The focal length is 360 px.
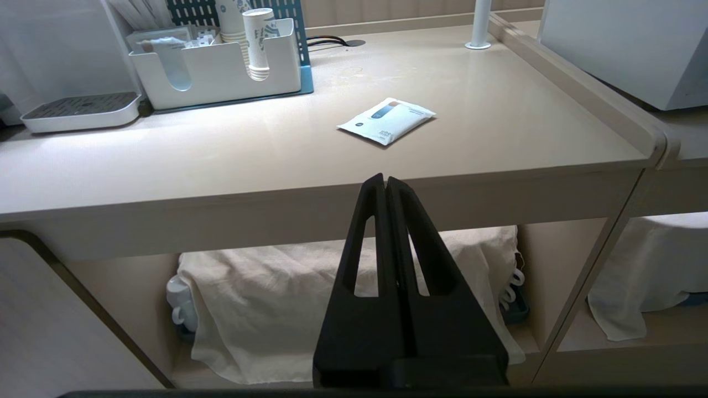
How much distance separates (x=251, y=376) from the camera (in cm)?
77.2

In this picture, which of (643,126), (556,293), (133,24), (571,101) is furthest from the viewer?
(556,293)

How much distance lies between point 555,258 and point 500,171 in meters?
0.329

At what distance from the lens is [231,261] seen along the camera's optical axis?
775 mm

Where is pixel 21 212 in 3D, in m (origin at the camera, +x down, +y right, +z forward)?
(0.012, -0.420, 0.454)

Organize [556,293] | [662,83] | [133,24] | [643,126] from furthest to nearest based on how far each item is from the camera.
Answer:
[556,293] > [133,24] > [662,83] > [643,126]

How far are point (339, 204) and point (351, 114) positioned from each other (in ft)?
0.651

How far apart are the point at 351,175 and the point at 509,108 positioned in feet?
0.969

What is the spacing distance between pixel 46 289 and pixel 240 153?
36.3cm

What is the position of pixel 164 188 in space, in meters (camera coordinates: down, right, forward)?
(-0.019, -0.245, 0.466)

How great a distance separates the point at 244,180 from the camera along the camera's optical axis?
46.4cm

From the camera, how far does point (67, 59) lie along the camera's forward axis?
639 millimetres

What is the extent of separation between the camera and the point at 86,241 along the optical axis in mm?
494

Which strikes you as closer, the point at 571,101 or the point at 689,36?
the point at 689,36

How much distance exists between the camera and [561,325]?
0.695 m

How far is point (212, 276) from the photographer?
0.760 m

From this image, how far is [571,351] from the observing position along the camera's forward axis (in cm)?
76.3

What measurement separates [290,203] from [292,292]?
0.363 m

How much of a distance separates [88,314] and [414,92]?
66.8 centimetres

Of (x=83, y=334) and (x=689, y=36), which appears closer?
(x=689, y=36)

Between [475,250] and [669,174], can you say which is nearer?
[669,174]

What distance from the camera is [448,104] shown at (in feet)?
1.946

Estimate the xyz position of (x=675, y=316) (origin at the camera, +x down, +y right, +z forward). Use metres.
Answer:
(0.251, 0.711, 0.790)
